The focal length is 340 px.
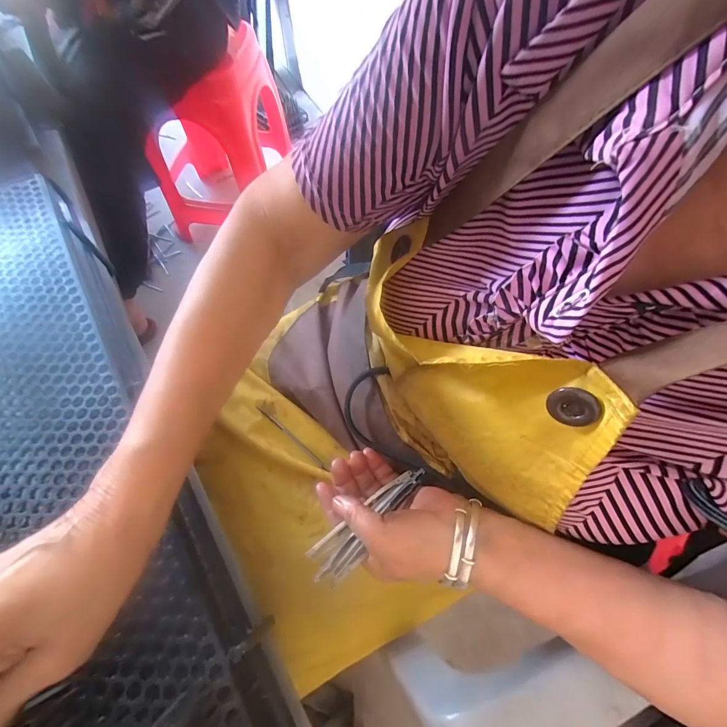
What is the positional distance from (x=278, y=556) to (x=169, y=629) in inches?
4.73

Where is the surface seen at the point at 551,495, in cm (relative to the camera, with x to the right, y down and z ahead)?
(11.8, 8.3, 21.6)

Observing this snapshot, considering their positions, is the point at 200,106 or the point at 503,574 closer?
the point at 503,574

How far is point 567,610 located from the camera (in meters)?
0.20

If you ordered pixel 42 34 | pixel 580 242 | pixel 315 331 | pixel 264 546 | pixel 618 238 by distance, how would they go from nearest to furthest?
pixel 618 238 → pixel 580 242 → pixel 264 546 → pixel 315 331 → pixel 42 34

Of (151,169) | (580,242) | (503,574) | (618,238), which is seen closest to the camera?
(618,238)

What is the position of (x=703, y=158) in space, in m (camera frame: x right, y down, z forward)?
(0.119, -0.072, 0.120)

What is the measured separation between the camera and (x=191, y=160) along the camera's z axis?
1.09 metres

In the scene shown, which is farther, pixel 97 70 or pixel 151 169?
pixel 151 169

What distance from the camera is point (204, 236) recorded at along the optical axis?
984 millimetres

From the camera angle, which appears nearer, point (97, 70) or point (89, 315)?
point (89, 315)

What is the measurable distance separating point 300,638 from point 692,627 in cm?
29.1

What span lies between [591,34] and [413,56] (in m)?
0.07

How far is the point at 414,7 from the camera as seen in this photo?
0.16m

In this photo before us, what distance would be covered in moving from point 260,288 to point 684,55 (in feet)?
0.73

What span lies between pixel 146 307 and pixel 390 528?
987 millimetres

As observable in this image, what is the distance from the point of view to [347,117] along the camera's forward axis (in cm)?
19.2

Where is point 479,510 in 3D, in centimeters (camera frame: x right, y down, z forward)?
(8.3, 10.4, 24.4)

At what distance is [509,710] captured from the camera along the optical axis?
0.22m

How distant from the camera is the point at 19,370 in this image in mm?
289

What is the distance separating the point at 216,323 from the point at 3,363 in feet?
0.73

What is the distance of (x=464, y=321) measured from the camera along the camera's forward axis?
23.3 cm

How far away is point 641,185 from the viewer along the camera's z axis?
4.78 inches
